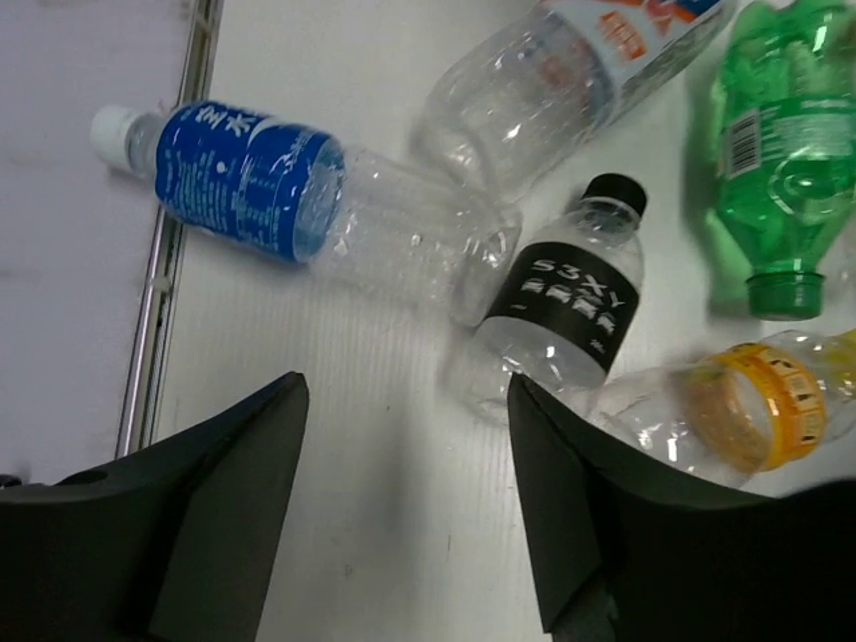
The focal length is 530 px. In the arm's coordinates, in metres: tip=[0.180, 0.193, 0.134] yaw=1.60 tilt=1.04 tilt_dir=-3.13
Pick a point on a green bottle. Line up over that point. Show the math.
Green bottle: pixel (783, 92)
Going straight down, the gripper lands at: (408, 397)
Offset right in the picture ≈ 0.176 m
Offset up in the picture ≈ 0.143 m
Picture right, in the arm's axes = (cos(yaw), sin(yaw)) = (cos(1.60), sin(1.60)) = (-0.029, 1.000)
Picture up, in the arm's axes = (-sin(yaw), cos(yaw)) = (-1.000, -0.029)
Move = offset right × picture right + offset up × picture up = 0.176 × (-0.029, 1.000) + 0.143 × (-1.000, -0.029) = (-0.148, 0.172) m
Target = tip + move = (0.180, 0.193) + (-0.148, 0.172) = (0.032, 0.365) m
Length of the move = √((-0.148)² + 0.172²) = 0.227 m
Lined up before the move (within 0.02 m)? 0.227 ≥ 0.02, so no
